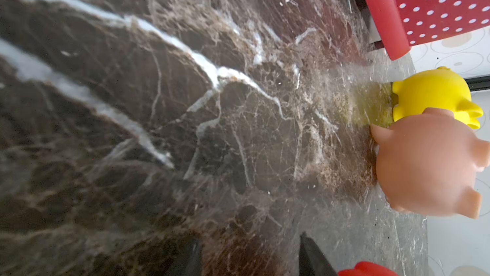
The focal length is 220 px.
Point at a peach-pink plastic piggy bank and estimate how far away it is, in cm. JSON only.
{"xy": [432, 156], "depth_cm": 23.3}
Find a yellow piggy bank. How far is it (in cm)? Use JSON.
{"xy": [436, 88], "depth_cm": 35.7}
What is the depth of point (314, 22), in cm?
19.8
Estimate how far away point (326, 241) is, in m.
0.19
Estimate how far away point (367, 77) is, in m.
0.30
